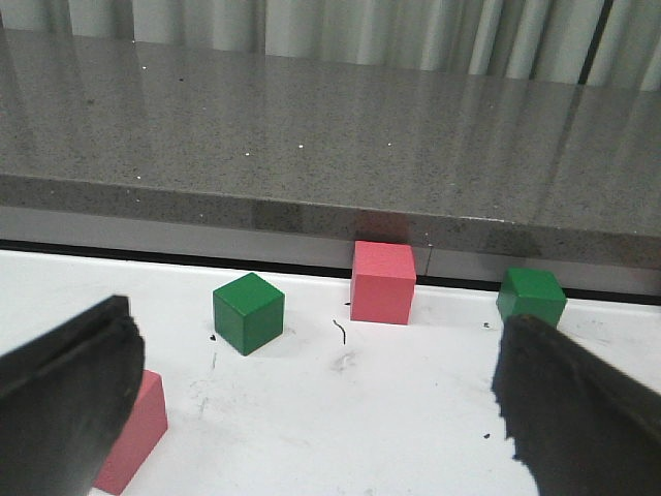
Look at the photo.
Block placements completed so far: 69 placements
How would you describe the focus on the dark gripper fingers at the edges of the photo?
Blurred and out of focus
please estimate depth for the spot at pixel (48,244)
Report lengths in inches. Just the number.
22.9
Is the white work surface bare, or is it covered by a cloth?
The white surface is bare, with no cloth covering it.
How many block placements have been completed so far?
A total of 69 placements have been completed so far.
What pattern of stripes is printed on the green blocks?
The green blocks have no stripes; they are plain green.
